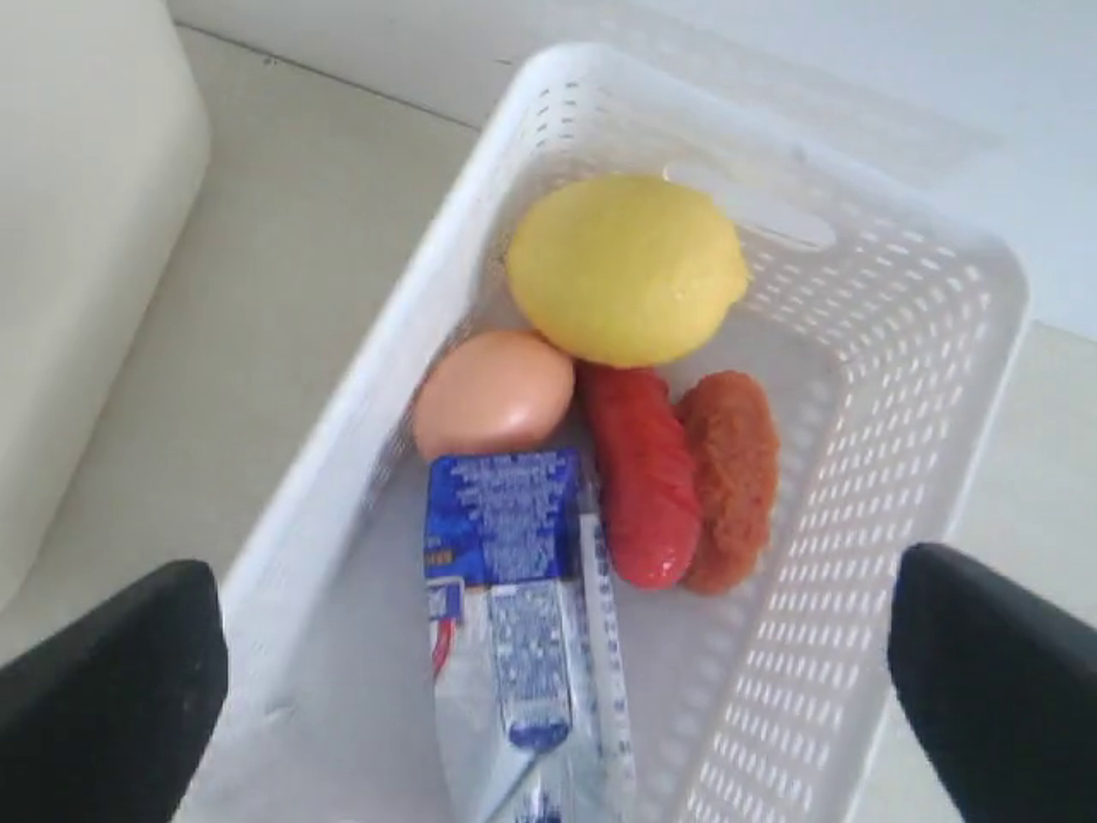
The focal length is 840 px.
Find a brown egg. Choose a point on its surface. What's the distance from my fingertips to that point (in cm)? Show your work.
Where the fingertips would meet: at (556, 615), depth ≈ 12.0 cm
Brown egg: at (497, 395), depth ≈ 24.6 cm
Forward = object depth - fingertip depth = 24.6 - 12.0 = 12.6 cm
Right of the fingertips ≈ -1.5 cm
Down from the fingertips ≈ -2.9 cm
Total distance = √(forward² + right² + down²) = √(12.6² + (-1.5)² + (-2.9)²) = 13.0 cm
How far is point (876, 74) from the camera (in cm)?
22.2
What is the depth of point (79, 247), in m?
0.23
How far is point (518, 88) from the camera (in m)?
0.22
